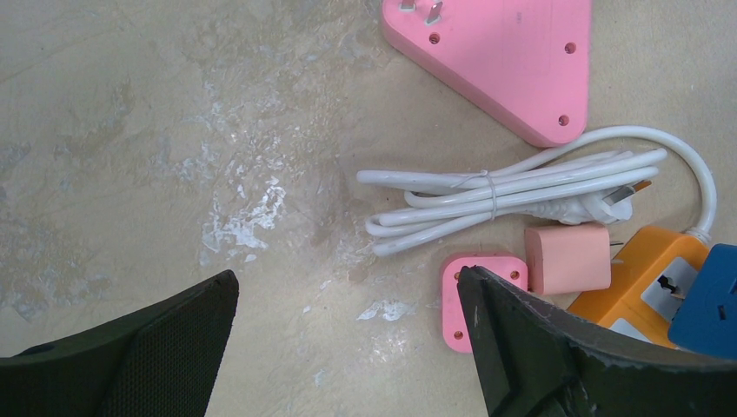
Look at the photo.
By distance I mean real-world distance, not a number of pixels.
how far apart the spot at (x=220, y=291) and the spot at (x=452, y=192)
Close to 14.4 cm.
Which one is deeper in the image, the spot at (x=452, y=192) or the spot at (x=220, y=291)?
The spot at (x=452, y=192) is farther.
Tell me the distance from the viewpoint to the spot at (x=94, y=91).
Close to 24.7 cm.
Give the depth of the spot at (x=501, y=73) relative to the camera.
Somewhere near 20.9 cm.
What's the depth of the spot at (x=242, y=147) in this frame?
Depth: 24.9 cm.
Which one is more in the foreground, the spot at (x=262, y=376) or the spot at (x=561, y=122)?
It's the spot at (x=561, y=122).
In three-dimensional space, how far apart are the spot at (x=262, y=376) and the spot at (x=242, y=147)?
That's roughly 16.3 cm.
